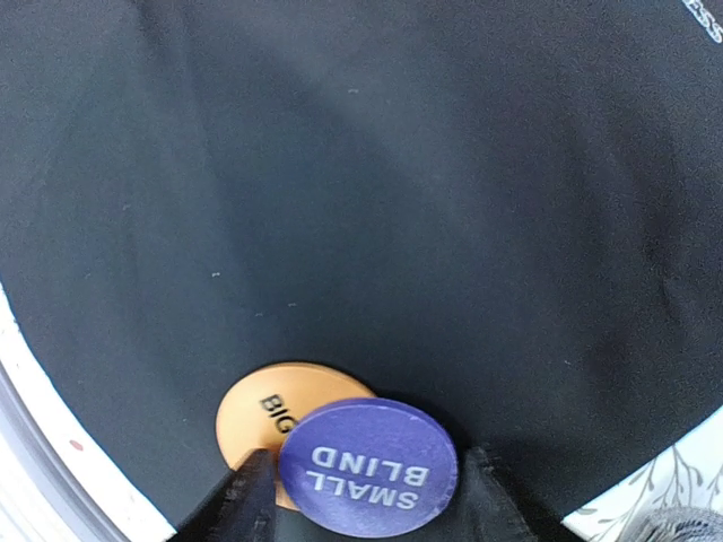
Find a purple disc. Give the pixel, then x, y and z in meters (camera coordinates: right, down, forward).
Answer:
[368, 463], at (0.001, 0.045, 0.081)

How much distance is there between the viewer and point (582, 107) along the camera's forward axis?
0.247ft

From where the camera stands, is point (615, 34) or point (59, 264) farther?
point (59, 264)

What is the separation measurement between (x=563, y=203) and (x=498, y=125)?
23 mm

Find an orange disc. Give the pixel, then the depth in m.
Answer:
(276, 416), 0.089 m

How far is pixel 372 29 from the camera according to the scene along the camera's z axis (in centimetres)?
7.7

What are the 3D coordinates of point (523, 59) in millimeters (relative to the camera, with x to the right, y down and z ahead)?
(37, -49, 75)

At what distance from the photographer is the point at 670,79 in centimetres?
7.0

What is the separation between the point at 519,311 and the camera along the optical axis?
0.274ft

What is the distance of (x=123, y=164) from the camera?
8.6cm

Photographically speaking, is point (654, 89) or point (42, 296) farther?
point (42, 296)

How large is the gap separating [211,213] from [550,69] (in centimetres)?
8.8

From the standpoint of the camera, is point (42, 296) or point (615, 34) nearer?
point (615, 34)

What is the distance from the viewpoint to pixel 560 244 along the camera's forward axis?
8.0 cm

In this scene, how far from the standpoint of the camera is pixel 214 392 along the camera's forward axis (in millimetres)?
93

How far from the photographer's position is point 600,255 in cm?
8.0

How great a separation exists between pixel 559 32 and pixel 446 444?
10.2 cm

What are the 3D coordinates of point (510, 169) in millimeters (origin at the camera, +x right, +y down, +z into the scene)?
(32, -22, 79)

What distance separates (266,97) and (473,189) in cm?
5.2
